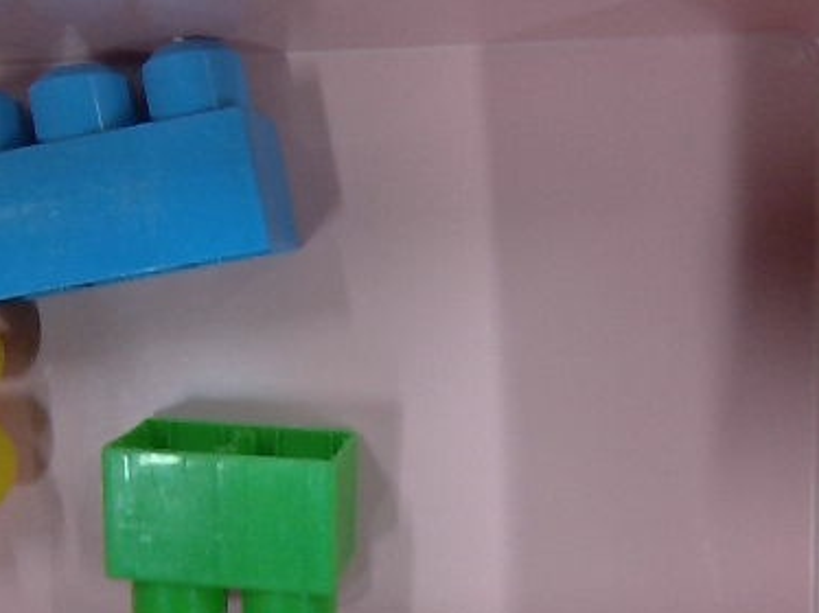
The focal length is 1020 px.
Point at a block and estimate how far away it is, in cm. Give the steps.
Location: (79, 191)
Endpoints: (71, 66), (113, 281)
Size in pixels = √((113 − 71)² + (281 − 66)²) = 219 px
Actual size ≈ 5.8 cm
Depth = focal length × actual size / size in pixels = 1020 × 5.8 / 219 = 27.0 cm
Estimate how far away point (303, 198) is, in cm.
29.4
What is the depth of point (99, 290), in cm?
30.2
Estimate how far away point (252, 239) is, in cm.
26.4
